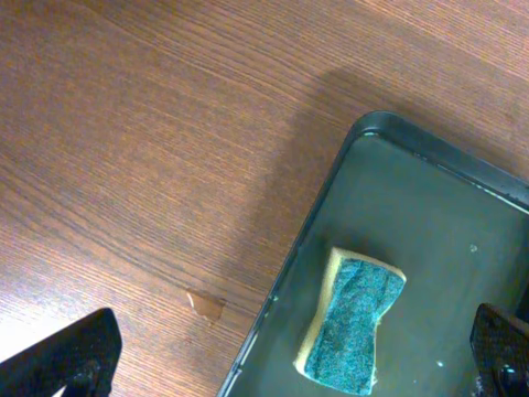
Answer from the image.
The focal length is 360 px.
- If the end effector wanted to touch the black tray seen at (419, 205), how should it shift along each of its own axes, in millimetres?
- You'd move 97 millimetres right, 57 millimetres down and 182 millimetres forward.
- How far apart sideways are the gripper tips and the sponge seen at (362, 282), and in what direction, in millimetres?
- Roughly 45 millimetres right.
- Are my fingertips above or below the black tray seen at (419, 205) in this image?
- The fingertips appear below the black tray seen at (419, 205) in the image.
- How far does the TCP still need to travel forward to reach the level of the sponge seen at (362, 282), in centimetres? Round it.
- About 13 centimetres, forward only.
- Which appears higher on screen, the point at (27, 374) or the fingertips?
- The fingertips are higher in the picture.
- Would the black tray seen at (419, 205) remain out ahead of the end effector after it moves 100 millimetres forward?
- Yes
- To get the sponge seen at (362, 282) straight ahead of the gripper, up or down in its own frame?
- In gripper coordinates, the vertical direction toward the sponge seen at (362, 282) is down.
